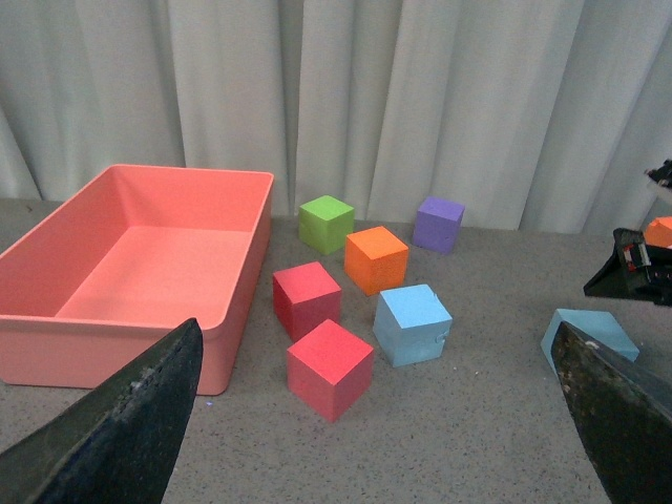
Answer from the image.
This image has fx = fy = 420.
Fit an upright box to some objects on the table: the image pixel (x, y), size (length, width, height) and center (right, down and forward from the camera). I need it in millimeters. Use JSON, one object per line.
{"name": "red cube", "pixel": [330, 368], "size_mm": [62, 60, 58], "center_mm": [-5, 118, 403]}
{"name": "light blue cube", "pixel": [412, 326], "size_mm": [62, 56, 63], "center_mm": [80, 85, 460]}

